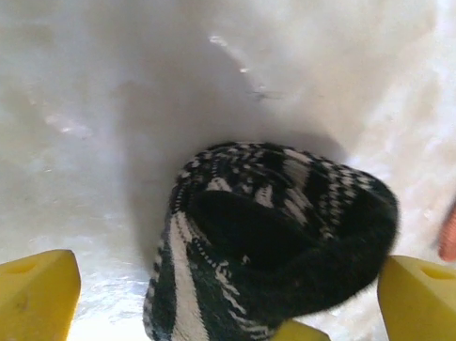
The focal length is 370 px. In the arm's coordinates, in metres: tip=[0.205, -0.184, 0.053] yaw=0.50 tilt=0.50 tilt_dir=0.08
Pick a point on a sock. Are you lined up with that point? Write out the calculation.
Sock: at (270, 238)
Spot straight below the gripper: (180, 184)
Error right in the image: about 0.010 m
Error up in the image: about 0.010 m (measured parallel to the ground, though from here the point appears below the landing spot)
Image right, in the arm's axes = (cos(yaw), sin(yaw)) = (cos(0.50), sin(0.50)) = (0.878, 0.479)
Image up, in the arm's axes = (-sin(yaw), cos(yaw)) = (-0.479, 0.878)
Move = error right * image right + error up * image up = 0.010 * (0.878, 0.479) + 0.010 * (-0.479, 0.878) = (0.004, 0.014) m
New position = tip + move = (0.205, -0.184) + (0.004, 0.014) = (0.209, -0.170) m
Length of the move = sqrt(0.004^2 + 0.014^2) = 0.015 m
Lined up (within 0.02 m)? 0.015 < 0.02, so yes
